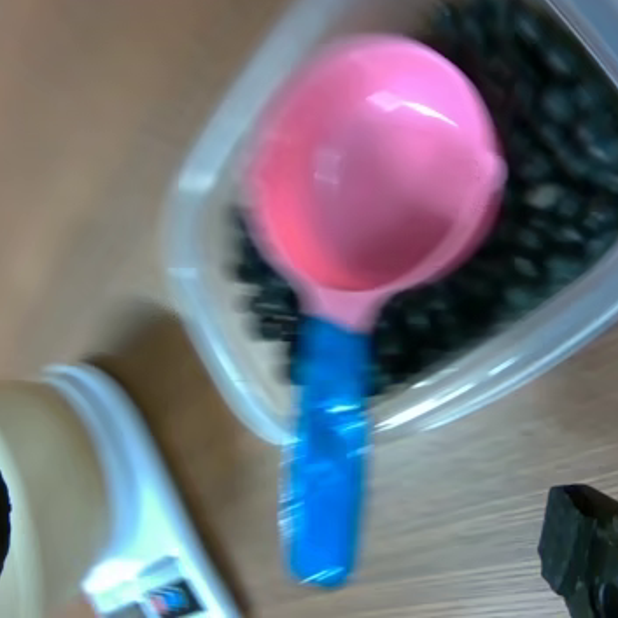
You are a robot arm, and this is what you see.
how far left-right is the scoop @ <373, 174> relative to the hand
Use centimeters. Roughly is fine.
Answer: right: 3
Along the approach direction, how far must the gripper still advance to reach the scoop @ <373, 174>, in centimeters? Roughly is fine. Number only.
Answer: 11
